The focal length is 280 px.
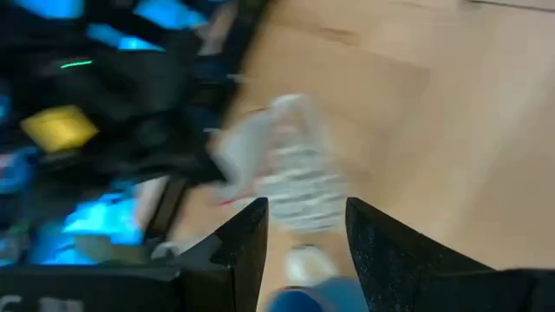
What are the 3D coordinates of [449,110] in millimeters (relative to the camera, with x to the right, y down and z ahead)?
(165, -47, 271)

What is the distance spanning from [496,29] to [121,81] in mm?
323

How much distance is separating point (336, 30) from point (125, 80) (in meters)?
0.324

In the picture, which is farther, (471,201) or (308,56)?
(308,56)

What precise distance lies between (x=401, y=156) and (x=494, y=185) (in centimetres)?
8.3

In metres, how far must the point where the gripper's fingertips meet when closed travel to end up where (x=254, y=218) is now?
0.031

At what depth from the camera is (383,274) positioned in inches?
2.95

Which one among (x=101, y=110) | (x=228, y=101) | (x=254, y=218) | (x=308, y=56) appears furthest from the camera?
(x=228, y=101)

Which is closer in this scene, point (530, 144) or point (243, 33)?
point (530, 144)

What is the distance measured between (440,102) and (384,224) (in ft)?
0.805

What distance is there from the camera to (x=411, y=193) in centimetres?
28.6

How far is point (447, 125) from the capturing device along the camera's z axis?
0.888 ft

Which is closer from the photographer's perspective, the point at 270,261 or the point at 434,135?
the point at 434,135

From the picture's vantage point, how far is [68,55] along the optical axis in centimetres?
18.7

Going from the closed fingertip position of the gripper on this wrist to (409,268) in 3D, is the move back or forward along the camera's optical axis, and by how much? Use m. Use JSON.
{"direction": "back", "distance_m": 0.047}

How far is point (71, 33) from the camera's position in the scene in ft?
0.627

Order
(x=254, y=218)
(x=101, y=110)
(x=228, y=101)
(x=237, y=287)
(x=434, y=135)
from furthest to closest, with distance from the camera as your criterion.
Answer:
(x=228, y=101)
(x=434, y=135)
(x=101, y=110)
(x=254, y=218)
(x=237, y=287)

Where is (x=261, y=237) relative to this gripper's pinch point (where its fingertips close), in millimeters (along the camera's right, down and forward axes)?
(-16, 5, -24)

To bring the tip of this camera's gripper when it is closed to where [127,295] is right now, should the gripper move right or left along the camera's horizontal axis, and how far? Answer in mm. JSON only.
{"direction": "left", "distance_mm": 30}

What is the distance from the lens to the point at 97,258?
0.404 meters

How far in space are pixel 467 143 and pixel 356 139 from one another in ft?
0.459

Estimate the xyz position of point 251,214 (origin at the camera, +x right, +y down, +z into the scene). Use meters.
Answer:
(-0.009, 0.017, 0.089)

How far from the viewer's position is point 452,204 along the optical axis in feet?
0.871

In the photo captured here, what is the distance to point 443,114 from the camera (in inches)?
10.78

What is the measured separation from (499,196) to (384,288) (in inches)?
9.29

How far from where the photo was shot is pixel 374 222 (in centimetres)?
8.2

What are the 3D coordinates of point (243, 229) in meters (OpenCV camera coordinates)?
(-0.010, 0.019, 0.077)
